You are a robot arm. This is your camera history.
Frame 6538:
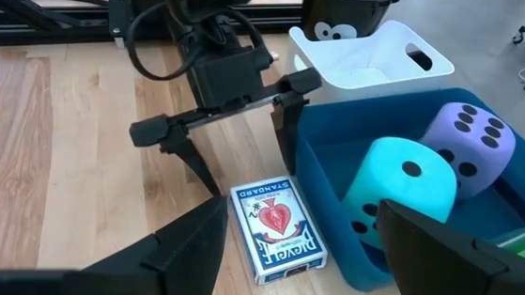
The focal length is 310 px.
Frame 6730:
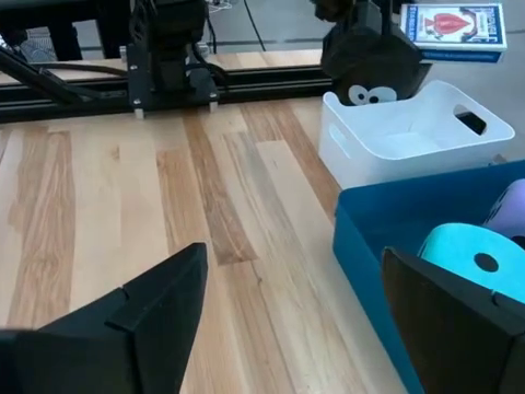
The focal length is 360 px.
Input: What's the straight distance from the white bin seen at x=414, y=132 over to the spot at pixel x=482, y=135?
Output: 90 mm
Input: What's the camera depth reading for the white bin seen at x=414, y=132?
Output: It's roughly 519 mm from the lens.
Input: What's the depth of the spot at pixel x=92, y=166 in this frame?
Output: I'd say 430 mm.
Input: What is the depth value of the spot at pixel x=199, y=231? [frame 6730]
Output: Somewhere near 372 mm.
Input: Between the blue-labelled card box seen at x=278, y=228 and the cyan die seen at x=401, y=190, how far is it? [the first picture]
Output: Just about 113 mm.
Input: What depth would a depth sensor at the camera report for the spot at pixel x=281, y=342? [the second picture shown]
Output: Estimated at 295 mm.
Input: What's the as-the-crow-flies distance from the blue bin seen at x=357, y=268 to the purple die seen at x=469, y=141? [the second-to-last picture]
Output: I'd say 173 mm.
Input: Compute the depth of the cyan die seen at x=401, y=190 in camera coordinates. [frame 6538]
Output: Looks like 244 mm.
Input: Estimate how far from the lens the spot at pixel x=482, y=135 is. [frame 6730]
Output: The depth is 450 mm.
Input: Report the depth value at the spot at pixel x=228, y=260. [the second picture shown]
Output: 350 mm, roughly.
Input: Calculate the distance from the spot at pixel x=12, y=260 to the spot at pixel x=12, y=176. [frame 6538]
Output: Roughly 93 mm.
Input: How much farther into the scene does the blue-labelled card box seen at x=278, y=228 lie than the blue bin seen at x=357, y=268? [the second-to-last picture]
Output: 41 mm, approximately.
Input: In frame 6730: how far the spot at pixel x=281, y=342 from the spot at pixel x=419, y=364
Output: approx 226 mm
